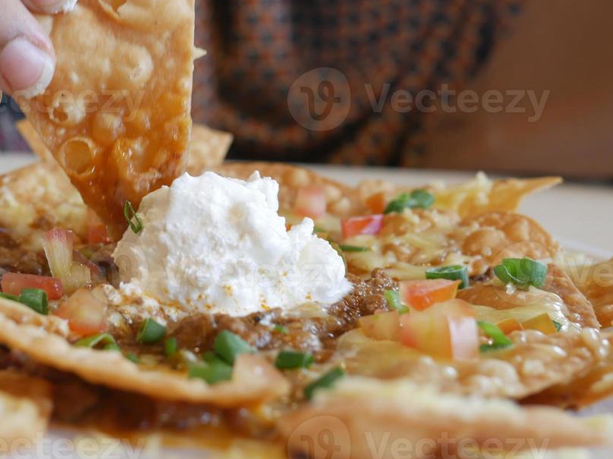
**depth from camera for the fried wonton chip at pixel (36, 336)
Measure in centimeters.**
27.2 centimeters

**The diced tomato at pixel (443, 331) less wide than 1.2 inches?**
yes

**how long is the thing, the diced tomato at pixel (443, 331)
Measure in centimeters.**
1.8 centimeters

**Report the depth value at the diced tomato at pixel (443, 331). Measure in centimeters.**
28.9 centimeters

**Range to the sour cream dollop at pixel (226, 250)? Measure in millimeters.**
326 millimeters

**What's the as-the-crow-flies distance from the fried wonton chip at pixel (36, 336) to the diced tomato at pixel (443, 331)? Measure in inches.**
3.5 inches

